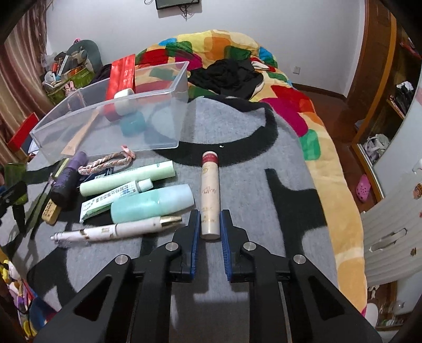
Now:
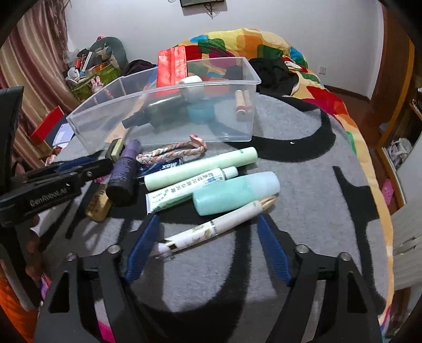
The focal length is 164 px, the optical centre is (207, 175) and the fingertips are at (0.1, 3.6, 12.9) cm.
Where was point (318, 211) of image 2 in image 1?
[237, 218]
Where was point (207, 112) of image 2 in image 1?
[137, 123]
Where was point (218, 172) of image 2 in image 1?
[133, 185]
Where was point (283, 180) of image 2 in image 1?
[201, 186]
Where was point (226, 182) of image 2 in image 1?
[138, 195]
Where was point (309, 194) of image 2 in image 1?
[228, 200]
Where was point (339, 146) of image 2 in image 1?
[279, 146]
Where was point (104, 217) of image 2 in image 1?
[55, 220]
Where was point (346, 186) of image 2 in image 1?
[279, 190]
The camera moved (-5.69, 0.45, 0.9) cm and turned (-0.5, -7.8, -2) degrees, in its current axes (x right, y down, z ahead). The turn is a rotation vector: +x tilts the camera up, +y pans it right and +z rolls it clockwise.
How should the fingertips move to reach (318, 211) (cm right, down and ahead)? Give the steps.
Same point in image 1: (237, 218)
Lens distortion: too large to triangulate
Estimated depth ≈ 11.4 cm
Right of the camera ≈ 9.5 cm
Down from the camera ≈ 3.1 cm
From the fingertips = (right, down, depth) − fingertips = (9.5, 3.1, 11.4) − (0.1, 3.6, 12.9) = (9.4, -0.5, -1.5) cm
Would closing now pinch that exact spot? no
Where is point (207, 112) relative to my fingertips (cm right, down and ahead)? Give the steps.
Same point in image 1: (137, 123)
Lens distortion: too large to triangulate
Estimated depth ≈ 15.5 cm
Right of the camera ≈ 0.0 cm
Down from the camera ≈ -6.3 cm
From the fingertips = (right, down, depth) − fingertips = (0.0, -6.3, 15.5) − (0.1, 3.6, 12.9) = (-0.1, -9.9, 2.6) cm
Would closing now pinch that exact spot? no
